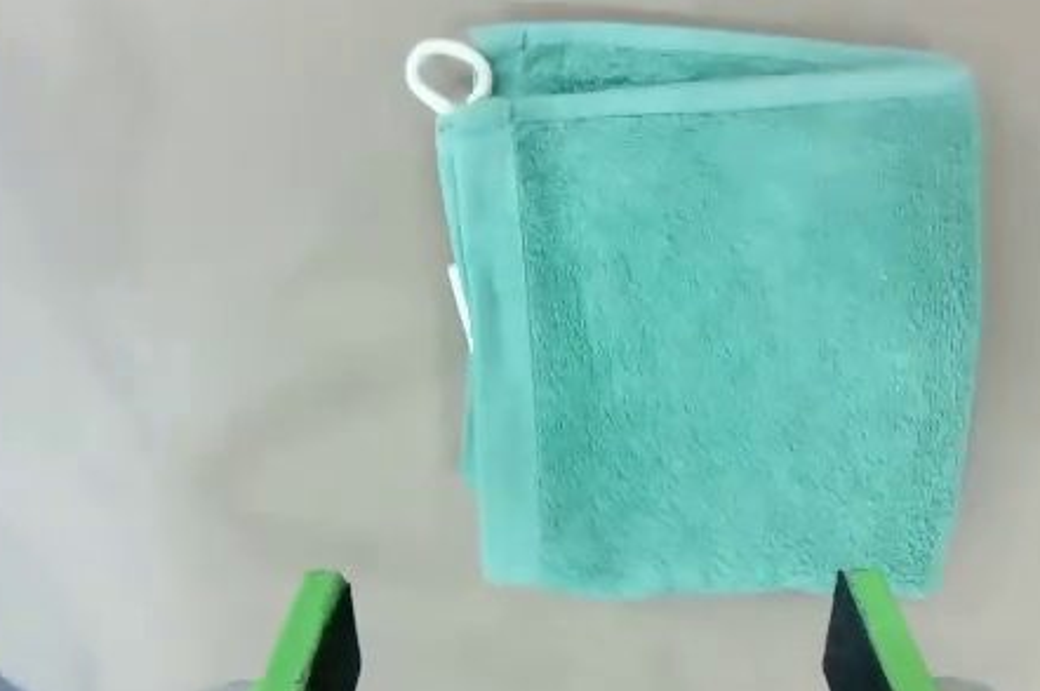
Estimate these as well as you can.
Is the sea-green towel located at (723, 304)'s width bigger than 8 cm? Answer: Yes
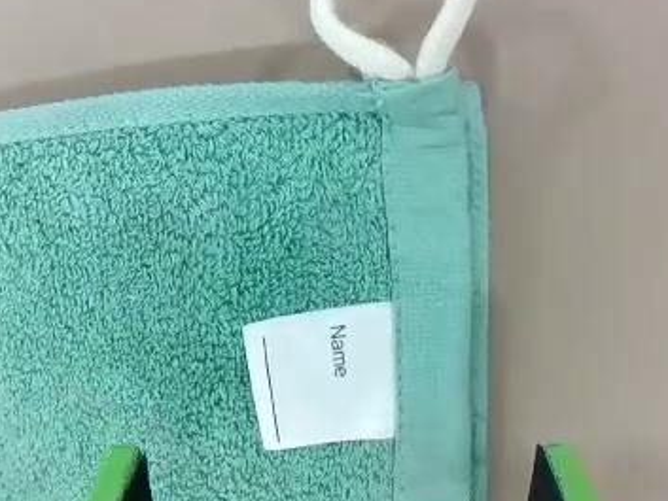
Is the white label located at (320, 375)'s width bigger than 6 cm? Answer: No
